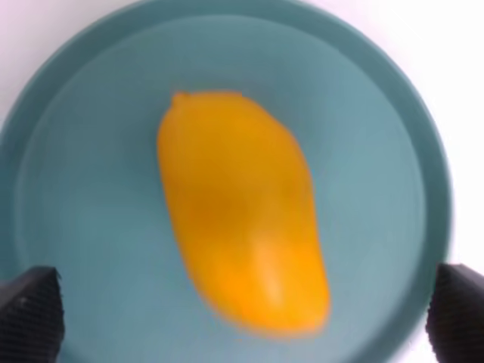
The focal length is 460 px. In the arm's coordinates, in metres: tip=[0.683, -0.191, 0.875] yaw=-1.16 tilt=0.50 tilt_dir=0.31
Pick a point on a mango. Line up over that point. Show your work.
Mango: pixel (240, 209)
Spot straight below the gripper: (234, 273)
Gap right in the image ≈ 0.002 m
Gap up in the image ≈ 0.025 m
Image right, in the arm's axes = (cos(yaw), sin(yaw)) = (cos(-1.16), sin(-1.16)) = (0.399, -0.917)
Image up, in the arm's axes = (-sin(yaw), cos(yaw)) = (0.917, 0.399)
Move = gap right * image right + gap up * image up = 0.002 * (0.399, -0.917) + 0.025 * (0.917, 0.399) = (0.024, 0.008) m
Goal = tip + move = (0.683, -0.191) + (0.024, 0.008) = (0.707, -0.183) m
Length of the move = sqrt(0.024^2 + 0.008^2) = 0.025 m
Lined up to begin with (within 0.02 m)? 0.025 >= 0.02, so no
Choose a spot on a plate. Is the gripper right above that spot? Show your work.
Plate: pixel (378, 151)
Spot straight below the gripper: (234, 273)
Gap right in the image ≈ 0.080 m
Gap up in the image ≈ 0.059 m
Image right, in the arm's axes = (cos(yaw), sin(yaw)) = (cos(-1.16), sin(-1.16)) = (0.399, -0.917)
Image up, in the arm's axes = (-sin(yaw), cos(yaw)) = (0.917, 0.399)
Move = gap right * image right + gap up * image up = 0.080 * (0.399, -0.917) + 0.059 * (0.917, 0.399) = (0.086, -0.050) m
Goal = tip + move = (0.683, -0.191) + (0.086, -0.050) = (0.769, -0.241) m
Length of the move = sqrt(0.086^2 + (-0.050)^2) = 0.099 m
Lined up (within 0.02 m)? 0.099 >= 0.02, so no
